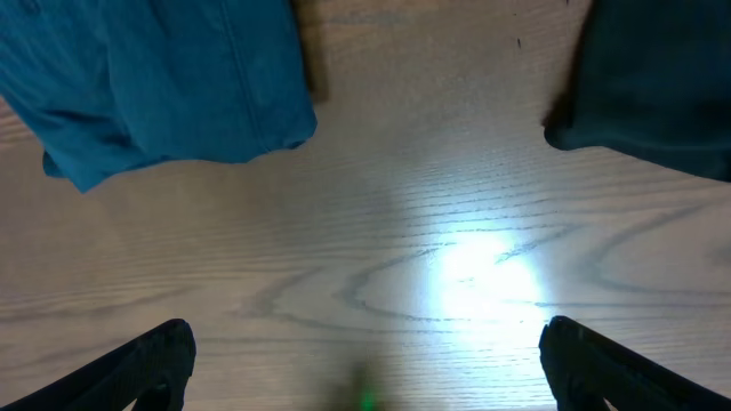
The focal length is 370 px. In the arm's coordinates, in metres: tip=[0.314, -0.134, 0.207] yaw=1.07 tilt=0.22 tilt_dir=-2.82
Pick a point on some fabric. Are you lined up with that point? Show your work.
Fabric: pixel (149, 81)
Going straight down, the gripper lands at: (412, 168)
Offset right in the picture ≈ -0.151 m
Offset up in the picture ≈ 0.065 m
Picture right, in the arm's axes = (cos(yaw), sin(yaw)) = (cos(1.07), sin(1.07)) = (0.480, 0.877)
Picture up, in the arm's axes = (-sin(yaw), cos(yaw)) = (-0.877, 0.480)
Move = offset right × picture right + offset up × picture up = -0.151 × (0.480, 0.877) + 0.065 × (-0.877, 0.480) = (-0.129, -0.101) m
Target = tip + move = (0.314, -0.134) + (-0.129, -0.101) = (0.185, -0.235) m
Distance to move = √((-0.129)² + (-0.101)²) = 0.164 m
Lined up (within 0.02 m)? 0.164 ≥ 0.02, so no
